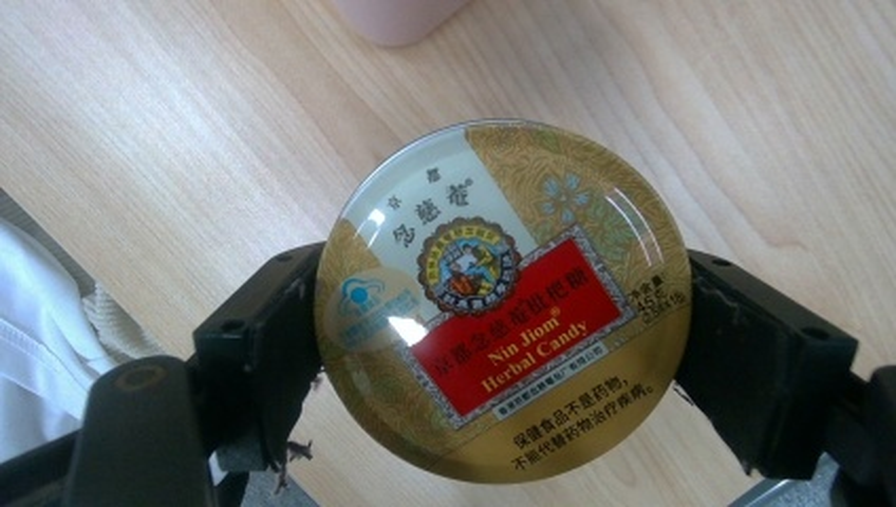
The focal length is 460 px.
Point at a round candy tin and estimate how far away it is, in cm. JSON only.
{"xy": [501, 311], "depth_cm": 7.9}
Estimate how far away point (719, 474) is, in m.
0.232
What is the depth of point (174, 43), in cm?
18.2
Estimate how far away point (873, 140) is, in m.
0.208
